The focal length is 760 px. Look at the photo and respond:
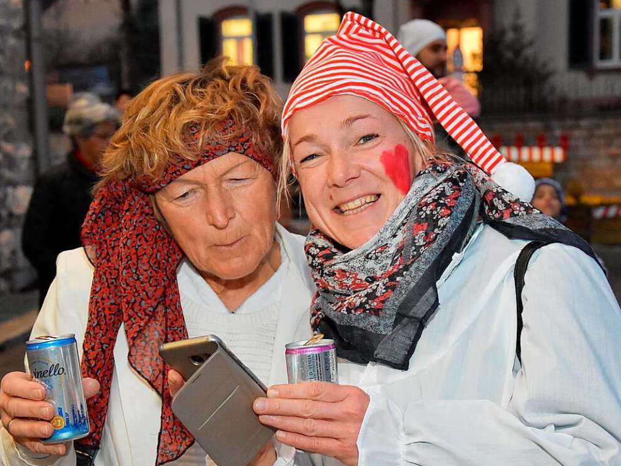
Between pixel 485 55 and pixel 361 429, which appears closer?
pixel 361 429

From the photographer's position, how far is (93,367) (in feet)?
6.88

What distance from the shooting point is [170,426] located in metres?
2.06

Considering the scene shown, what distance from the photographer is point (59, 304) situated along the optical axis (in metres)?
2.20

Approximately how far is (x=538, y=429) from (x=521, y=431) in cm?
3

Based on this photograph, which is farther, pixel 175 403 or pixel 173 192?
pixel 173 192

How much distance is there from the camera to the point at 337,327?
67.0 inches

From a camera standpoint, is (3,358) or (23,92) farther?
(23,92)

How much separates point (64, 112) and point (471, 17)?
6.39 metres

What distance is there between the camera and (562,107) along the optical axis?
12.0 meters

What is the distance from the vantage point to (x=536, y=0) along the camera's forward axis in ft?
39.1

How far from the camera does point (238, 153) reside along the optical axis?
6.95 ft

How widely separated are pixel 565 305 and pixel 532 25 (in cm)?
1128

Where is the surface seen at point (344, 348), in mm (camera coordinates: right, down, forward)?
(78, 263, 1723)

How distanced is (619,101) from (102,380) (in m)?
11.6

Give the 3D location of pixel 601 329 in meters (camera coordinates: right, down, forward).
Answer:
(0.56, 0.19, 1.45)

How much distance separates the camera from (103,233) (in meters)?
2.22

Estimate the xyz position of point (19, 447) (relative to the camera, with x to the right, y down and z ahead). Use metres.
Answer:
(-0.71, 0.52, 1.86)

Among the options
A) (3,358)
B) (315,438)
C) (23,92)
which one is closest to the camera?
(315,438)

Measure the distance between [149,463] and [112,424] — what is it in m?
0.16

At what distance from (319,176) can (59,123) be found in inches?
296

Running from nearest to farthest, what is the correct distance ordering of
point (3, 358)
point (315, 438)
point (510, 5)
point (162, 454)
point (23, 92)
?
point (315, 438) → point (162, 454) → point (3, 358) → point (23, 92) → point (510, 5)

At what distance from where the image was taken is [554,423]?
4.69ft
